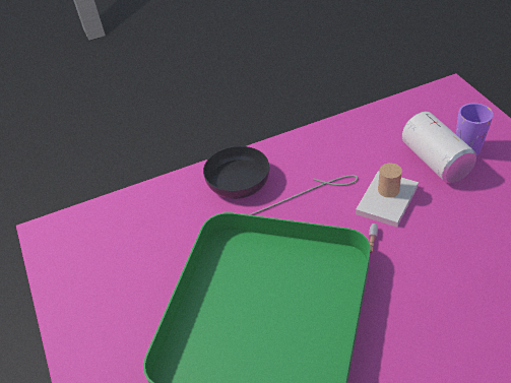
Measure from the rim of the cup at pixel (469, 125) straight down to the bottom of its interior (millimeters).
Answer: 70
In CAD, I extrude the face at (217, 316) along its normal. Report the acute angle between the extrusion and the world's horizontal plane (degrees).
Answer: 90
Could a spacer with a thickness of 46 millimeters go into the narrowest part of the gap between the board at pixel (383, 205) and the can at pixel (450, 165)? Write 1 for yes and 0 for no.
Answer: 0
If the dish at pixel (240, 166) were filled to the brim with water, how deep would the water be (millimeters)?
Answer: 24
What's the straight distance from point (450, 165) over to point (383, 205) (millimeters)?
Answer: 122
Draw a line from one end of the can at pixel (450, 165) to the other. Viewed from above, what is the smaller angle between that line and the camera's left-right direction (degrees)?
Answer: 65
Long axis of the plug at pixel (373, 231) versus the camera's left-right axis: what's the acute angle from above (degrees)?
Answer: 76
